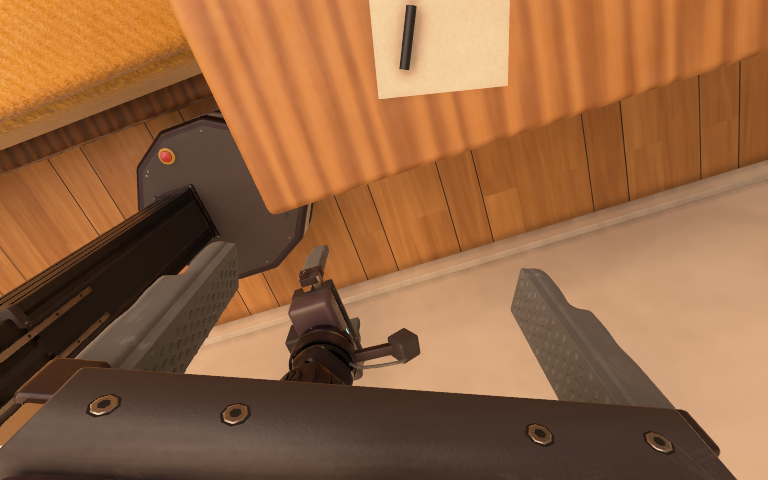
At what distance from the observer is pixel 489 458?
6.3cm

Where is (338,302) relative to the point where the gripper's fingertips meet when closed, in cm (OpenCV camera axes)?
(-4.9, 5.5, 29.4)

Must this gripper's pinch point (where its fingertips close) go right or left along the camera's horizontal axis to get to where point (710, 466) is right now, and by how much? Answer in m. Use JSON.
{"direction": "right", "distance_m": 0.055}

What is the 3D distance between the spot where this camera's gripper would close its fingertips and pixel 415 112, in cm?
52.9

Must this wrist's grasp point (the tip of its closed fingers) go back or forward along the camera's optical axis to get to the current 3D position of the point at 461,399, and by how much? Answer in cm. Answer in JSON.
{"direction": "back", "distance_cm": 8.9}

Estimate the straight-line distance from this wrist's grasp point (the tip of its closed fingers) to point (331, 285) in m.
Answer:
0.295

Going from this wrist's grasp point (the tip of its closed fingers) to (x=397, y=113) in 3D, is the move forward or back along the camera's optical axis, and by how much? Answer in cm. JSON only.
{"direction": "forward", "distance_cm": 48.1}

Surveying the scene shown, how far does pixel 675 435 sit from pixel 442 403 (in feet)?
0.134

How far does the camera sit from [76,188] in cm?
148.6

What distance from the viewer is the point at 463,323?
1249 mm

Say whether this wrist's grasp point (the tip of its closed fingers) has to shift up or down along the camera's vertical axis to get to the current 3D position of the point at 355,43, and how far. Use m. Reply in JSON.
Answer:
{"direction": "up", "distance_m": 0.306}

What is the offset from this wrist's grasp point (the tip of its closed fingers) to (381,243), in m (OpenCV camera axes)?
(-0.008, -0.001, 1.424)

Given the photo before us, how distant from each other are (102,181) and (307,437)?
5.753 ft

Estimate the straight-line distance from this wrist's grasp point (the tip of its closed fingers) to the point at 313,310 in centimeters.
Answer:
27.5

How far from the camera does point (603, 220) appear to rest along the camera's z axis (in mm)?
1468

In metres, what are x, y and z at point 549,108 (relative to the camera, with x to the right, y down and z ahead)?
(0.261, -0.208, 0.643)

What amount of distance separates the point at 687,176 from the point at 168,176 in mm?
1776

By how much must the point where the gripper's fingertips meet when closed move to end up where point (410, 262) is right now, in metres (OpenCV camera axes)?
(0.108, 0.075, 1.458)

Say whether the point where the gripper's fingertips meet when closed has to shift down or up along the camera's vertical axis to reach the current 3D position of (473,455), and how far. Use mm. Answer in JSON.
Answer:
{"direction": "down", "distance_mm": 18}

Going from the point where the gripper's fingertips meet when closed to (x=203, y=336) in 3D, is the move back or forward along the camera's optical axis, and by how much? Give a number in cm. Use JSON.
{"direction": "back", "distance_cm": 3.3}
